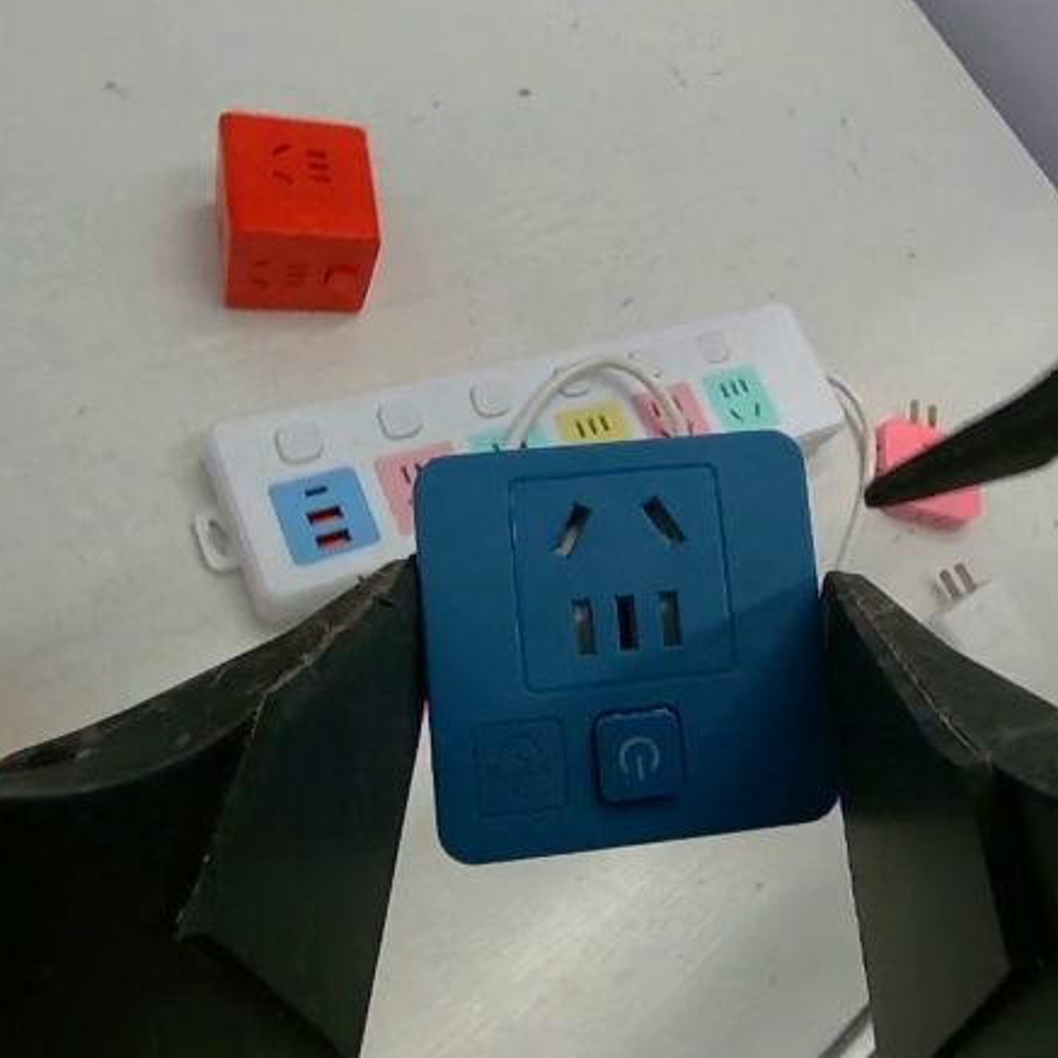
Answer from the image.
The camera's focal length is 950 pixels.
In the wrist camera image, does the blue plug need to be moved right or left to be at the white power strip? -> left
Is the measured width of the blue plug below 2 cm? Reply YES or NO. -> NO
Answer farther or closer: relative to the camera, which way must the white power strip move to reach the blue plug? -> closer
